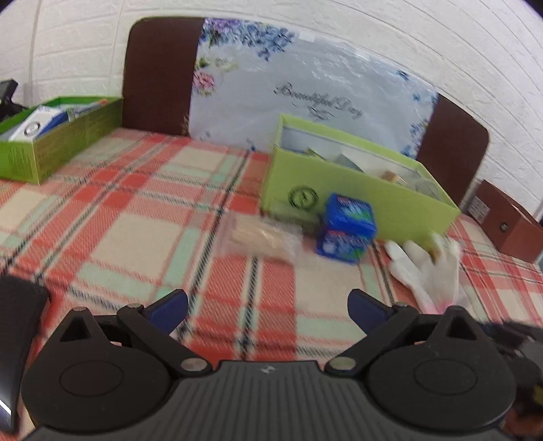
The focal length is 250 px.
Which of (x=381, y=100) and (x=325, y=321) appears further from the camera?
(x=381, y=100)

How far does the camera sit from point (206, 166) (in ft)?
1.226

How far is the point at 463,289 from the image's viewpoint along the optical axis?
0.950ft

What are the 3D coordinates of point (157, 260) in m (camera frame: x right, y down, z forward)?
(-0.103, 0.029, 0.220)

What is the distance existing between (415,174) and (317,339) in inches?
14.56

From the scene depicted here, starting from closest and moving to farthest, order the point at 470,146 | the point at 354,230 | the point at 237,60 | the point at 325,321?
the point at 325,321 < the point at 354,230 < the point at 237,60 < the point at 470,146

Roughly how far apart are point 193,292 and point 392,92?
478 mm

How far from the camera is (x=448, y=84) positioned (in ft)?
1.222

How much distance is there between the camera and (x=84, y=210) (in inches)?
9.38

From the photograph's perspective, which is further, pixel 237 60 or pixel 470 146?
pixel 470 146

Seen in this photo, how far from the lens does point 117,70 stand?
0.390m

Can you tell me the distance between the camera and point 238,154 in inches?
17.10

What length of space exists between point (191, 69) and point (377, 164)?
38.2cm

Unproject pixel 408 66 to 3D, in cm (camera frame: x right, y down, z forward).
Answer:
(28.4, -32.7, 37.0)

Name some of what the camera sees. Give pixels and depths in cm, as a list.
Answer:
- tub (348, 227): 25.0 cm
- glove (424, 268): 27.9 cm
- headboard (160, 75): 39.2 cm
- bag (261, 237): 26.0 cm

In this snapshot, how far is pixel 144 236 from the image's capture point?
0.237 metres

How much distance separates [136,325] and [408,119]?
21.29 inches

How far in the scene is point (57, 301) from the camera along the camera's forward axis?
0.151m
